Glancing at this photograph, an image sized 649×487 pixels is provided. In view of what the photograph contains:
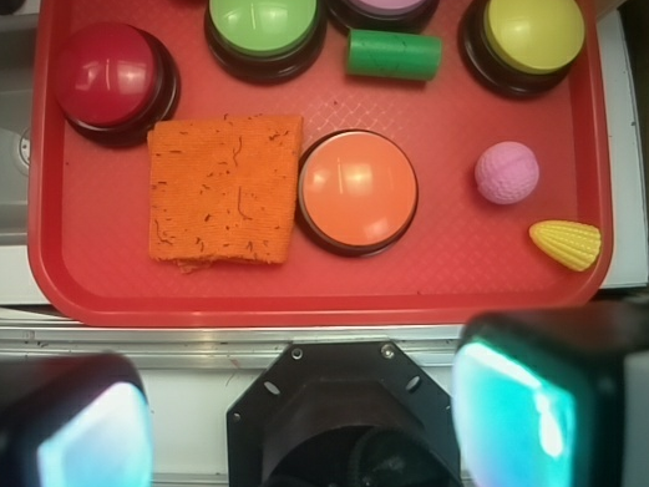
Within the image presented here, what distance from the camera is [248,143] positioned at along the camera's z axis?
0.275m

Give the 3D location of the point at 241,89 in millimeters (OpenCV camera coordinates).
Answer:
(-60, -111, 290)

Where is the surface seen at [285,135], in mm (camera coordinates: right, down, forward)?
(-26, -73, 273)

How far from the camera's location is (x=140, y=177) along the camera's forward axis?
285 mm

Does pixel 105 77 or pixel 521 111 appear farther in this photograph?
pixel 521 111

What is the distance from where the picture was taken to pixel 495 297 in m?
0.294

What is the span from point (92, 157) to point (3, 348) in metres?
0.154

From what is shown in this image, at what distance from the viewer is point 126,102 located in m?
0.260

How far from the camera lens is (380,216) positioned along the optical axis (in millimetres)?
264

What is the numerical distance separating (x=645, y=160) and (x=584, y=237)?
0.116m

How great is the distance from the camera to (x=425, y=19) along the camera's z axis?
0.927ft

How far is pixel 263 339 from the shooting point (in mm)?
289

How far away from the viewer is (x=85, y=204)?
0.929 ft

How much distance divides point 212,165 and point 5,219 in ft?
0.526

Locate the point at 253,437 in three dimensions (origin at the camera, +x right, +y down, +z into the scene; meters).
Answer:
(-0.045, 0.125, 0.263)

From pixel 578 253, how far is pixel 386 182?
13.9 centimetres

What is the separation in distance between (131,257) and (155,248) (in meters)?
0.023

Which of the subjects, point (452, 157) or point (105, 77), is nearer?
point (105, 77)

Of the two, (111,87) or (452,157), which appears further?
(452,157)

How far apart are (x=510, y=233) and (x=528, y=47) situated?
127 millimetres

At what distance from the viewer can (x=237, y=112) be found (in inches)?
11.41
